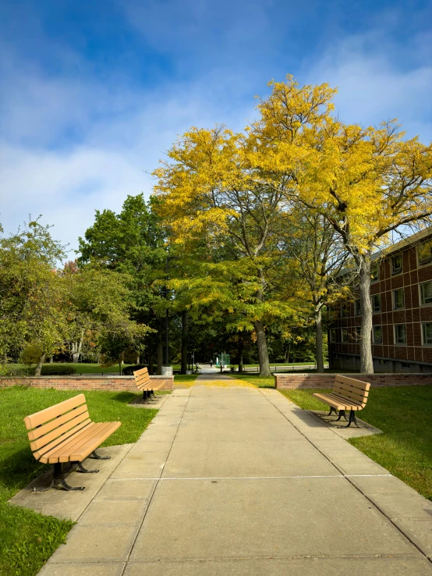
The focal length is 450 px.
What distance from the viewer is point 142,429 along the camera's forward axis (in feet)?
27.8

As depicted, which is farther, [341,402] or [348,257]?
[348,257]

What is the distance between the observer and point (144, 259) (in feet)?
97.6

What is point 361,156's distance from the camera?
55.4ft

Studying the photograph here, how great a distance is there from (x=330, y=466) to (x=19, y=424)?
5710mm

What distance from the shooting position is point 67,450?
5348mm

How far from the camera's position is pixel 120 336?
1823cm

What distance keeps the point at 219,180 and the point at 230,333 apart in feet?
48.7

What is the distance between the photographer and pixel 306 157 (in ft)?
59.4

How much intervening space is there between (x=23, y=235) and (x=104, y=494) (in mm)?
11502

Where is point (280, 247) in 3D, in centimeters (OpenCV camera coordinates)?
(384, -244, 2698)

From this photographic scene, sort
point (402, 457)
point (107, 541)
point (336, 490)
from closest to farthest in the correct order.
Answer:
point (107, 541), point (336, 490), point (402, 457)

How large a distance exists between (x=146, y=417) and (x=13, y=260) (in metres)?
6.78

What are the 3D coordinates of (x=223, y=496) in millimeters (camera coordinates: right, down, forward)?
(83, 2333, 5074)

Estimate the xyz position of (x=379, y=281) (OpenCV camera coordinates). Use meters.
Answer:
(11.40, -0.46, 31.53)

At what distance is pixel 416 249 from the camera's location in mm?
25578

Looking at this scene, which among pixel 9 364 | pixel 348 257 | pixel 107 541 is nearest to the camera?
pixel 107 541

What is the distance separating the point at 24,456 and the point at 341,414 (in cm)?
609

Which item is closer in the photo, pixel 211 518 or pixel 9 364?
pixel 211 518

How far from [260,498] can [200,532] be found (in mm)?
1071

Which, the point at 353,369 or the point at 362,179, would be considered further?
the point at 353,369

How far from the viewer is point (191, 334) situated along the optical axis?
113ft

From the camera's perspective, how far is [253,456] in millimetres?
6691
